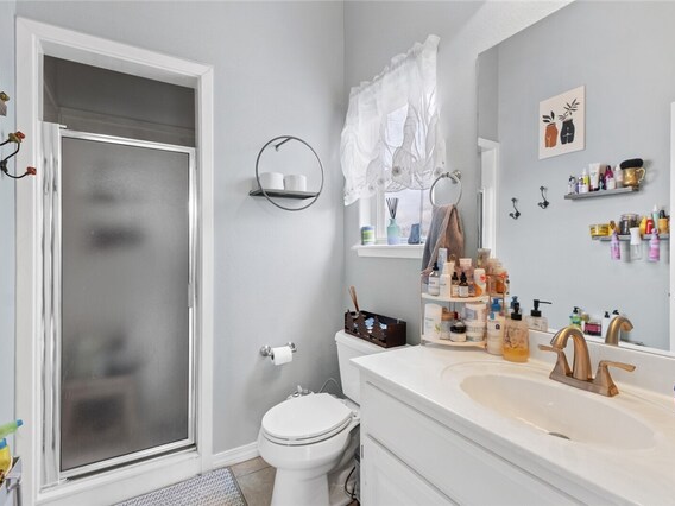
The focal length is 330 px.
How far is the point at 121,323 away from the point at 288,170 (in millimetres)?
1223

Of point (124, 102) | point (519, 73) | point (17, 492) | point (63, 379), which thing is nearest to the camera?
point (17, 492)

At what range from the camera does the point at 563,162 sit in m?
1.13

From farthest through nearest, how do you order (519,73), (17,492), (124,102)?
(124,102) > (519,73) > (17,492)

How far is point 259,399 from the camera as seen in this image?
1.92 metres

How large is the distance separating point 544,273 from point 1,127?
6.53 ft

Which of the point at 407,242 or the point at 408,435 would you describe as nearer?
the point at 408,435

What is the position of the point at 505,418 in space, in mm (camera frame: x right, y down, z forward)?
(394, 391, 811)

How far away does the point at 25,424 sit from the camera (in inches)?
52.1

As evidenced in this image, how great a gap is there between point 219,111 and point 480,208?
1.40 m

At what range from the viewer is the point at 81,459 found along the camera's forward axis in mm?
1568

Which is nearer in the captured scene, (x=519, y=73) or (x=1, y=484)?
(x=1, y=484)

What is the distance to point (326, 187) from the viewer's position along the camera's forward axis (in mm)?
2147

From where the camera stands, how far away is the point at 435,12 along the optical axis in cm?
157

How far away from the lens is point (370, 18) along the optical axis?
78.1 inches

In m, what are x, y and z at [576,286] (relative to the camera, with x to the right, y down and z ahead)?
(0.76, 0.11, 1.10)

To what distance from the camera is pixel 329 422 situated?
1.48 meters

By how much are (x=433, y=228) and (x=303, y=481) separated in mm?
1226

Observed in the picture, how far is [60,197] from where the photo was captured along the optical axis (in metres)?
1.50

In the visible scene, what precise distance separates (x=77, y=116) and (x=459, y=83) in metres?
2.44

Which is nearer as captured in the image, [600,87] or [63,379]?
[600,87]

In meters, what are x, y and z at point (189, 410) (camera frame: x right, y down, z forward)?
(-0.82, 0.87, 1.81)

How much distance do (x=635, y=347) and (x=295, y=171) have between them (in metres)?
1.70
